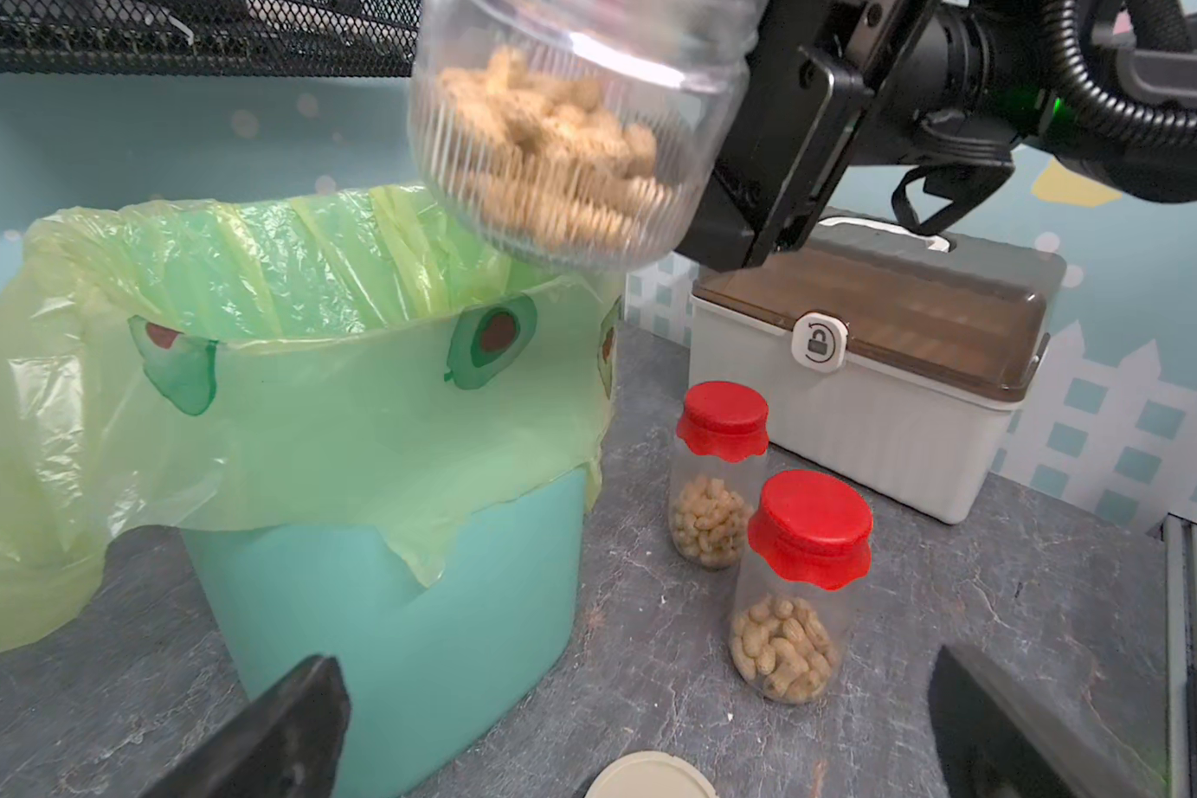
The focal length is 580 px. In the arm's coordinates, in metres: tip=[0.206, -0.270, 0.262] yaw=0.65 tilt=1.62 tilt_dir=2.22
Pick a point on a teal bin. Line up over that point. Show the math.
Teal bin: pixel (442, 651)
Where the gripper would land: below the image
Offset right in the image ≈ -0.083 m
Offset up in the image ≈ 0.136 m
Image right, in the arm's axes = (cos(yaw), sin(yaw)) = (cos(0.65), sin(0.65)) = (0.796, 0.605)
Image up, in the arm's axes = (-sin(yaw), cos(yaw)) = (-0.605, 0.796)
Move = offset right × image right + offset up × image up = -0.083 × (0.796, 0.605) + 0.136 × (-0.605, 0.796) = (-0.148, 0.058) m
Target = tip + move = (0.206, -0.270) + (-0.148, 0.058) = (0.058, -0.212) m
Length of the move = √((-0.148)² + 0.058²) = 0.159 m
Lined up already (within 0.02 m)? 0.159 ≥ 0.02, so no
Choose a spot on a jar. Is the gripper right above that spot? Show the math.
Jar: pixel (806, 561)
Where the gripper would land: below the image
Offset right in the image ≈ 0.106 m
Offset up in the image ≈ 0.189 m
Image right, in the arm's axes = (cos(yaw), sin(yaw)) = (cos(0.65), sin(0.65)) = (0.796, 0.605)
Image up, in the arm's axes = (-sin(yaw), cos(yaw)) = (-0.605, 0.796)
Move = offset right × image right + offset up × image up = 0.106 × (0.796, 0.605) + 0.189 × (-0.605, 0.796) = (-0.030, 0.215) m
Target = tip + move = (0.206, -0.270) + (-0.030, 0.215) = (0.176, -0.055) m
Length of the move = √((-0.030)² + 0.215²) = 0.217 m
Lined up (within 0.02 m)? 0.217 ≥ 0.02, so no
